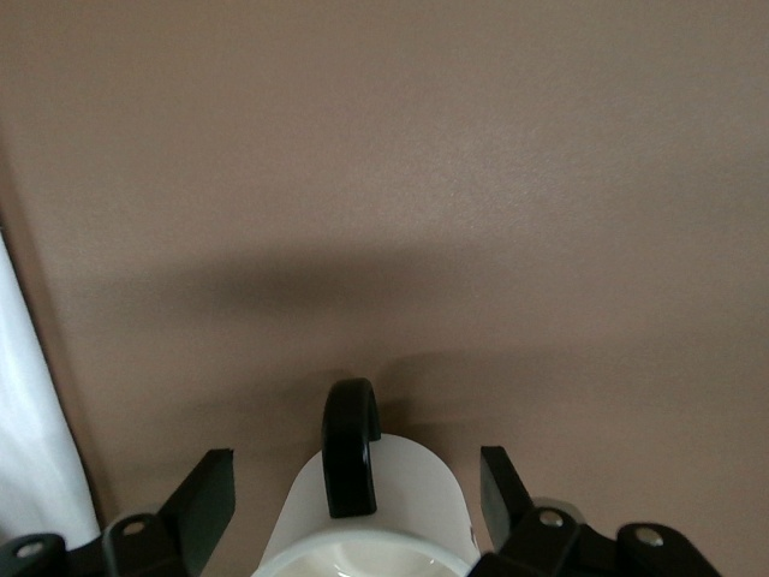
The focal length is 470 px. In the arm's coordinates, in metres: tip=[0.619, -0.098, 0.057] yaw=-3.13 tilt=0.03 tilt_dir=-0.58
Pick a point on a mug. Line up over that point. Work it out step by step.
Mug: pixel (375, 505)
Going straight down, the gripper lands at: (356, 459)
Offset right in the picture: about 0.007 m
Offset up in the picture: about -0.013 m
Picture right, in the arm's axes = (cos(yaw), sin(yaw)) = (cos(-3.13), sin(-3.13)) = (-1.000, -0.012)
Picture up, in the arm's axes = (-sin(yaw), cos(yaw)) = (0.012, -1.000)
Move = offset right * picture right + offset up * picture up = 0.007 * (-1.000, -0.012) + (-0.013) * (0.012, -1.000) = (-0.007, 0.013) m
Target = tip + move = (0.619, -0.098) + (-0.007, 0.013) = (0.612, -0.085) m
Length of the move = sqrt((-0.007)^2 + 0.013^2) = 0.015 m
Lined up before the move (within 0.02 m)? 0.015 < 0.02, so yes
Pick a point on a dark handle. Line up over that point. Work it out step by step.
Dark handle: pixel (351, 415)
Going straight down, the gripper lands at: (356, 459)
Offset right in the picture: about -0.002 m
Offset up in the picture: about 0.015 m
Picture right, in the arm's axes = (cos(yaw), sin(yaw)) = (cos(-3.13), sin(-3.13)) = (-1.000, -0.012)
Picture up, in the arm's axes = (-sin(yaw), cos(yaw)) = (0.012, -1.000)
Move = offset right * picture right + offset up * picture up = -0.002 * (-1.000, -0.012) + 0.015 * (0.012, -1.000) = (0.002, -0.015) m
Target = tip + move = (0.619, -0.098) + (0.002, -0.015) = (0.621, -0.113) m
Length of the move = sqrt(0.002^2 + (-0.015)^2) = 0.015 m
Lined up before the move (within 0.02 m)? 0.015 < 0.02, so yes
